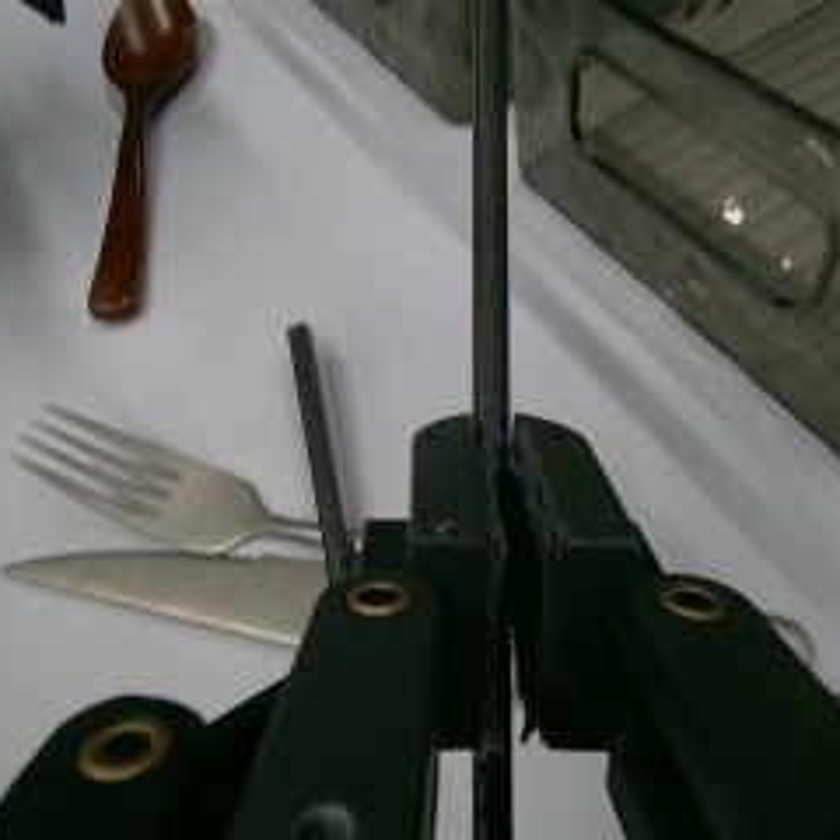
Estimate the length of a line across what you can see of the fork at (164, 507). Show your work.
Real size ≈ 2.3 cm
Opposite edges: (153, 535), (184, 457)
Size in pixels = √((184 − 153)² + (535 − 457)²) = 84 px
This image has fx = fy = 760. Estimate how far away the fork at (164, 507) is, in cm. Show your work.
Depth = focal length × real size / size in pixels = 760 × 2.3 / 84 = 20.8 cm
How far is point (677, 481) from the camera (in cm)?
18.6
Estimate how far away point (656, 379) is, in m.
0.203
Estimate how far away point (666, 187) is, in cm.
19.3
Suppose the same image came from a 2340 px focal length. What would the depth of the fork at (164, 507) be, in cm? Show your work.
Depth = focal length × real size / size in pixels = 2340 × 2.3 / 84 = 64.1 cm
